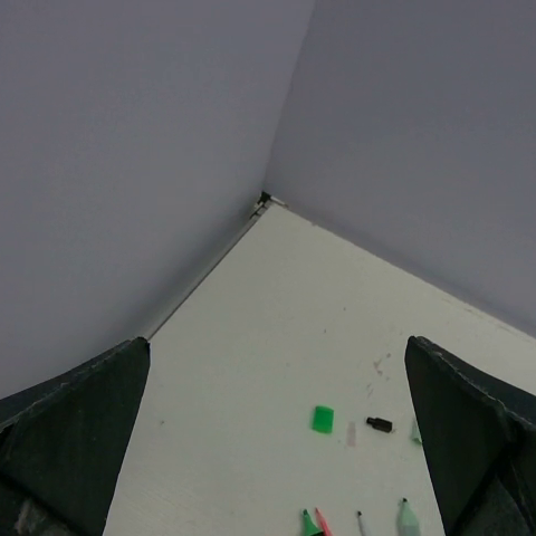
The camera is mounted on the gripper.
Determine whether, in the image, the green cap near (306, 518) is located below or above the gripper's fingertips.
below

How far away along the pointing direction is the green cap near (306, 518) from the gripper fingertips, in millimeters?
~36 millimeters

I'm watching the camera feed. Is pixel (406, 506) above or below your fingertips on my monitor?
below

